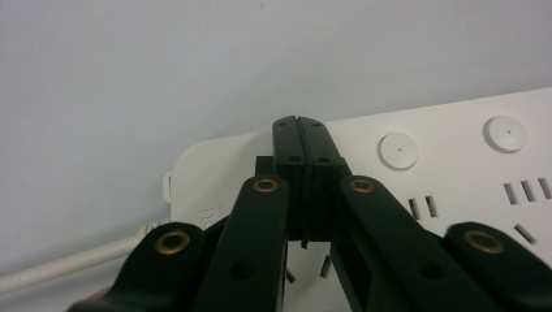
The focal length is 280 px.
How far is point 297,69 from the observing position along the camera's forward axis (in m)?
0.157

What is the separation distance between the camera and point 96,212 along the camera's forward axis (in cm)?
13.7

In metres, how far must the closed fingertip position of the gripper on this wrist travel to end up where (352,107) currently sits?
0.055

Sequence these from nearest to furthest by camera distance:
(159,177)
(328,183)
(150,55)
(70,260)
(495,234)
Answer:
(495,234)
(328,183)
(70,260)
(159,177)
(150,55)

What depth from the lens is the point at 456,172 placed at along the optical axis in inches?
4.16

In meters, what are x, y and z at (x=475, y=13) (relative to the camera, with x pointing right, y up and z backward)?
(0.116, 0.083, -0.163)

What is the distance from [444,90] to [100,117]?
18.6 cm

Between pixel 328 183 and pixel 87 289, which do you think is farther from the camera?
pixel 87 289

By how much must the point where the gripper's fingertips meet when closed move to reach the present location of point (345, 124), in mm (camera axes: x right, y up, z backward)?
(18, 15, -3)

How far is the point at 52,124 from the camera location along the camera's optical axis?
0.153 m

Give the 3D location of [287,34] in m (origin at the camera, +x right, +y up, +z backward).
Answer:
(0.006, 0.071, -0.164)

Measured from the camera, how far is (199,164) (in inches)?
4.32

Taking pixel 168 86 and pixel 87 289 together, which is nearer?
pixel 87 289

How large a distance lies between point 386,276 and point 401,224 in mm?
14

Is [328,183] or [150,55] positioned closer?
[328,183]

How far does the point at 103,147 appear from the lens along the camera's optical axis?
0.484ft

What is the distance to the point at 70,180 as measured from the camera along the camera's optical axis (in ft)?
0.469

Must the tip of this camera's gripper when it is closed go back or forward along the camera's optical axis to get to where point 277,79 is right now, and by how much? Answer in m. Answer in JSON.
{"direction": "forward", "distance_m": 0.044}

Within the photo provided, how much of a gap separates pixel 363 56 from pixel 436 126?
6.5cm

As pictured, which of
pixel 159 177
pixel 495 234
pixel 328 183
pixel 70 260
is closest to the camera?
pixel 495 234

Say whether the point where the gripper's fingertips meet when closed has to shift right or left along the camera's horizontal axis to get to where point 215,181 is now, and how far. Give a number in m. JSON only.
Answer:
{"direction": "left", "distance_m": 0.033}

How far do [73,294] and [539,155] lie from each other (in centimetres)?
20.3

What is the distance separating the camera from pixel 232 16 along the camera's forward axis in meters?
0.170

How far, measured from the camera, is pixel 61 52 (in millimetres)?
166

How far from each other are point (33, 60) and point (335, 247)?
0.653 ft

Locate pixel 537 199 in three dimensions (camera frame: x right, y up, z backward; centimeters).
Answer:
(9.4, -1.6, -10.1)

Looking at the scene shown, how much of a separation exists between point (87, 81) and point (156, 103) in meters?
0.045
